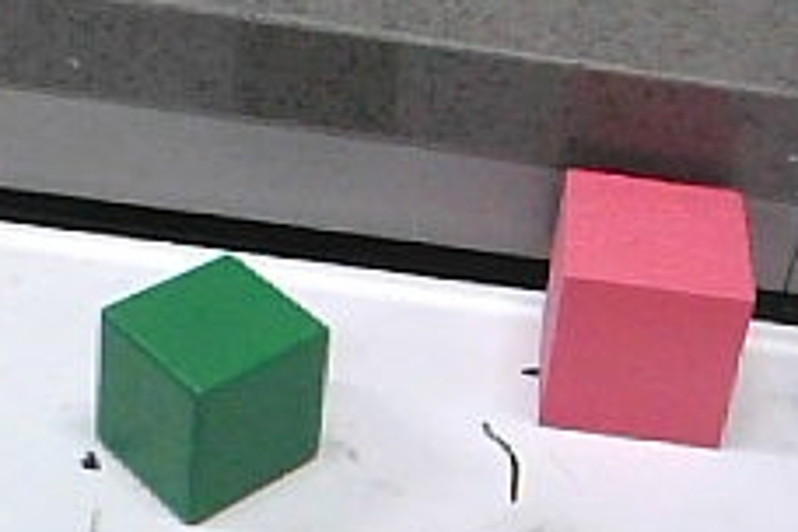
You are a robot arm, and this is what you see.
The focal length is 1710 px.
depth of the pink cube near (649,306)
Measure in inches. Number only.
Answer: 20.6
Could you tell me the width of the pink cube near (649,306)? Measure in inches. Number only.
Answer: 2.4
